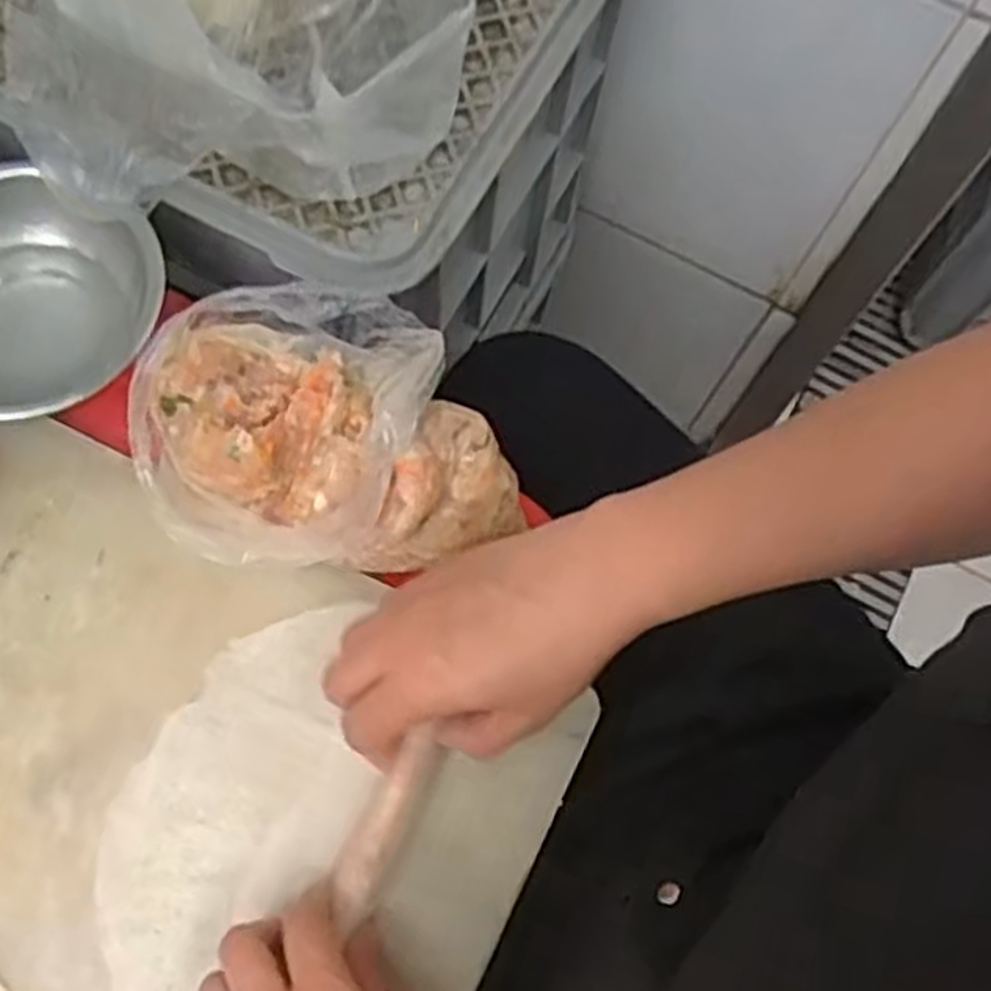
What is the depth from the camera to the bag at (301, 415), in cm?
51.1
